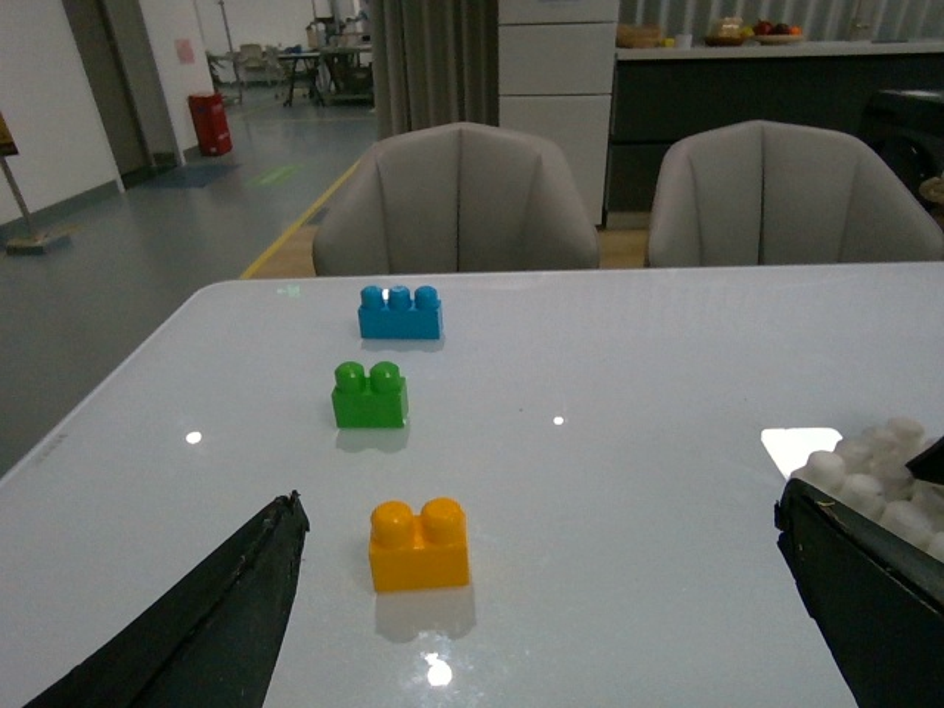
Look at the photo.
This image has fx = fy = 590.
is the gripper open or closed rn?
Open

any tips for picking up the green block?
Close the jaws on the flat sides of its body rather than the rounded studs, then lift straight up.

Sideways, where's the yellow block located at 419,546 compared to the fingertips?
Left by 4.1cm

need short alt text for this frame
Wrist camera view of toy building blocks on a glossy white table, with grey chairs behind it.

how far do the fingers have to go forward to get to the yellow block located at 419,546
About 18.8cm

